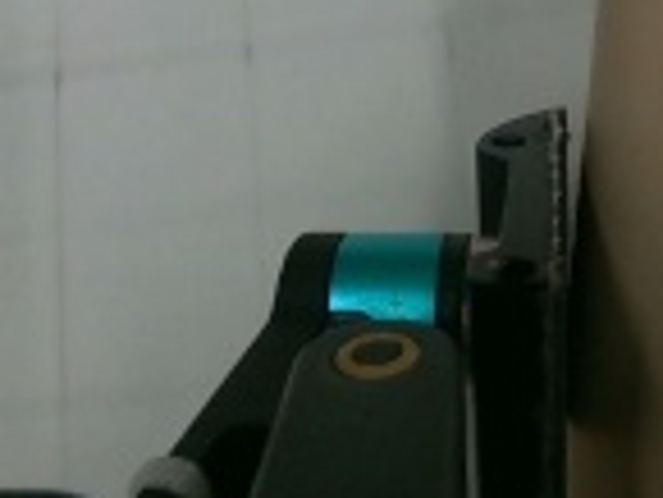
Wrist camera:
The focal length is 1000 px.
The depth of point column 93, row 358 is 123 mm.
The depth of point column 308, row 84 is 121 mm.
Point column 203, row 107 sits 124 mm from the camera.
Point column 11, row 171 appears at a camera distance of 129 mm.
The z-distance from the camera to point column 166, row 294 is 122 mm.
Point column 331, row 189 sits 119 mm from the camera.
